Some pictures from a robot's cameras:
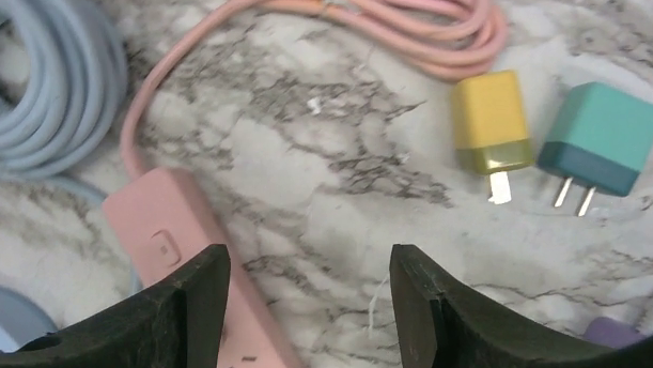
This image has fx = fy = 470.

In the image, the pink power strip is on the left.
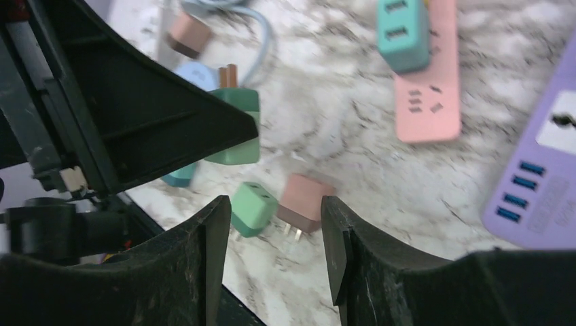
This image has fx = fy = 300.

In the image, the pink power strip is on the right.
